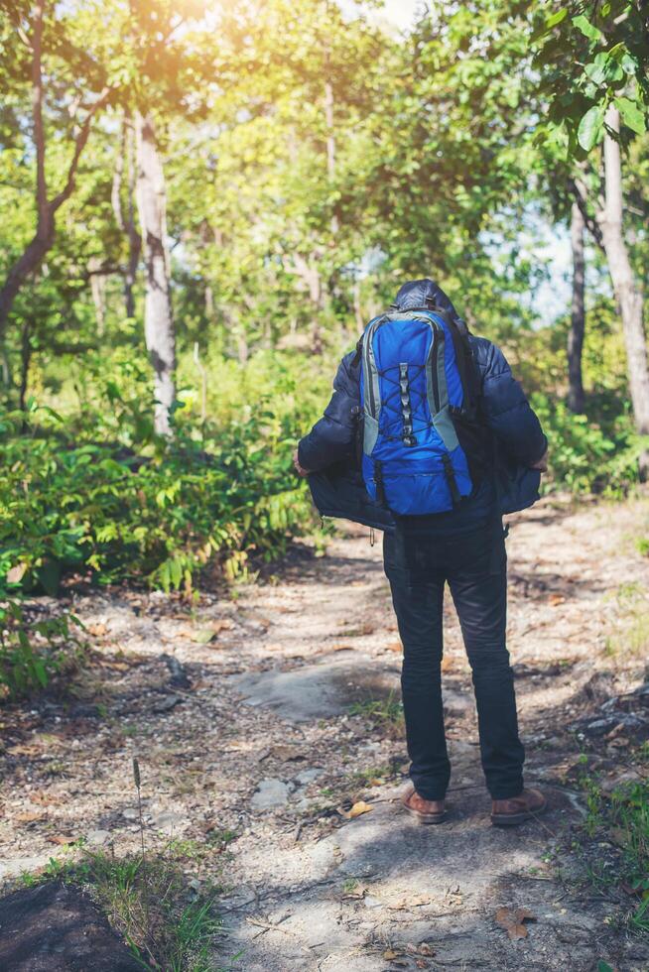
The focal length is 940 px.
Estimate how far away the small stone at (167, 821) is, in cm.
378.5
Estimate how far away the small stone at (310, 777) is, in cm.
425.0
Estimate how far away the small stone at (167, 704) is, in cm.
509.4
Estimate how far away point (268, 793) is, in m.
4.074
